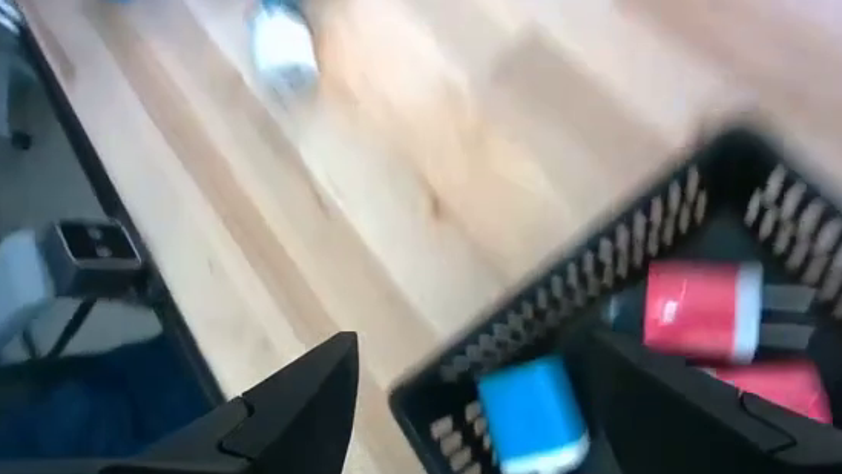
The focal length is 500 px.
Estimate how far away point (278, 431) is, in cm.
6.5
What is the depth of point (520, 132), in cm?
23.6
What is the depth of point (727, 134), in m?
0.151
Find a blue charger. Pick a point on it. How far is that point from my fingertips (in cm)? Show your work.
Where the fingertips would meet: at (485, 359), depth ≈ 10.9 cm
Blue charger: at (537, 428), depth ≈ 18.9 cm
Ahead = object depth - fingertip depth = 18.9 - 10.9 = 8.0 cm
Right of the fingertips ≈ 2.7 cm
Down from the fingertips ≈ 4.0 cm
Straight-line distance = √(ahead² + right² + down²) = √(8.0² + 2.7² + 4.0²) = 9.3 cm
